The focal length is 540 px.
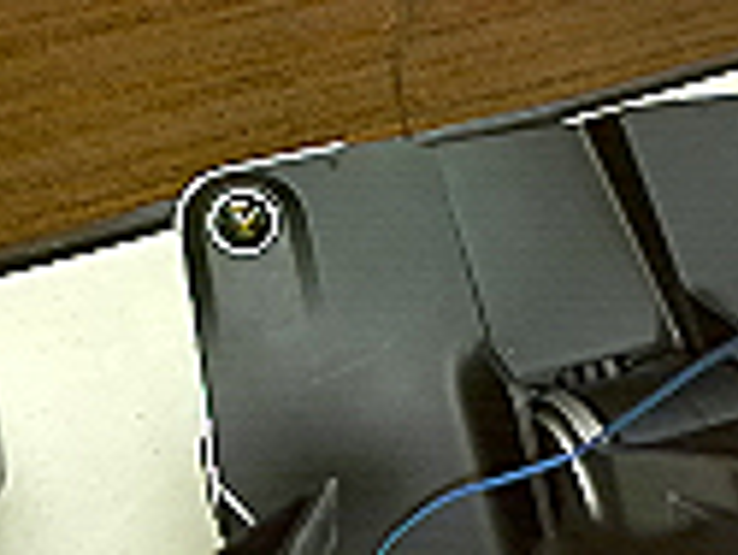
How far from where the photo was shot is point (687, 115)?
20.10 inches

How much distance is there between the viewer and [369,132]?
730 millimetres

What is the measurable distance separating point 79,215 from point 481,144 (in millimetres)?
503

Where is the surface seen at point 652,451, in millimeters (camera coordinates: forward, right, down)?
(294, 161, 99)

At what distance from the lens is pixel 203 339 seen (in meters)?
0.428

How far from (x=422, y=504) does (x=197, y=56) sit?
62.2 cm

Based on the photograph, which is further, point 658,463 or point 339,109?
point 339,109

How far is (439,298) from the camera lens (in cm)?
44.5

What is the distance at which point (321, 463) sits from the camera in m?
0.411

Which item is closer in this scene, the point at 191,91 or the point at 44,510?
the point at 44,510

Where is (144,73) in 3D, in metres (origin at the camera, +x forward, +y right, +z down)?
(0.712, -0.287, -0.263)

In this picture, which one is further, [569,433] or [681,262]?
[681,262]

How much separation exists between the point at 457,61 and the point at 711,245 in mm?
440

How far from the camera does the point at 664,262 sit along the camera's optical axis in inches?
18.98

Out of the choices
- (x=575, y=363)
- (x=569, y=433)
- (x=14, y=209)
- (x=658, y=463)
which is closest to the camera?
(x=658, y=463)

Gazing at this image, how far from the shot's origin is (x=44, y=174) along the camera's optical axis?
2.275 ft

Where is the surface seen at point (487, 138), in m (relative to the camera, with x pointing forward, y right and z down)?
(0.508, 0.114, -0.133)

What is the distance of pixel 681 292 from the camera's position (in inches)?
18.59

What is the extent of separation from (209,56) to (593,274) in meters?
0.562

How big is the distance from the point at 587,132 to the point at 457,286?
8.90 inches

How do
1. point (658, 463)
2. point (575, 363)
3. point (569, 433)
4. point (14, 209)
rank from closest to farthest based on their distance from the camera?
point (658, 463), point (569, 433), point (575, 363), point (14, 209)

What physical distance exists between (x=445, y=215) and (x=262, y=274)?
162 millimetres

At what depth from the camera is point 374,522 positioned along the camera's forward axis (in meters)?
0.401
